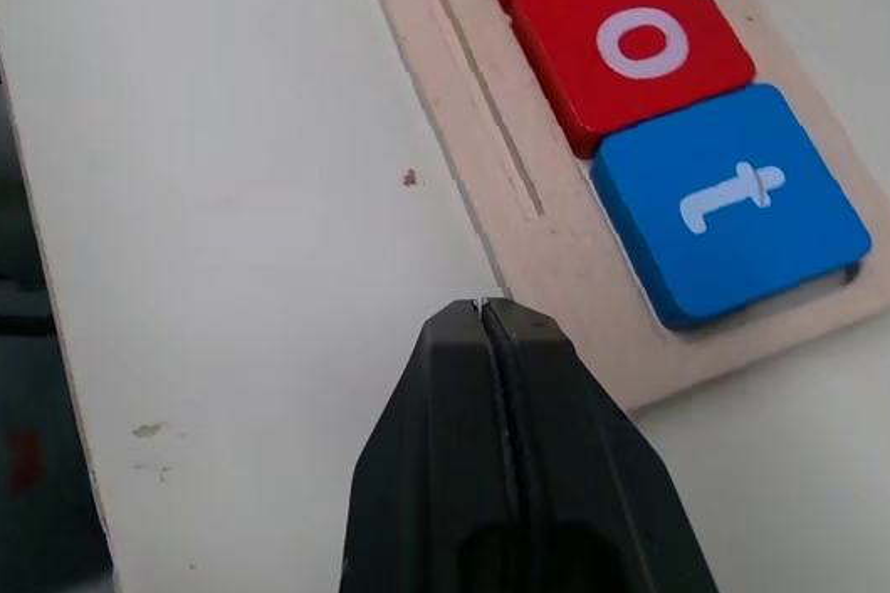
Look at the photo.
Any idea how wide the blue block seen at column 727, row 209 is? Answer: about 1.3 in
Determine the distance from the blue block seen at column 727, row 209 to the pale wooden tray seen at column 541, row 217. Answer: about 1.1 in
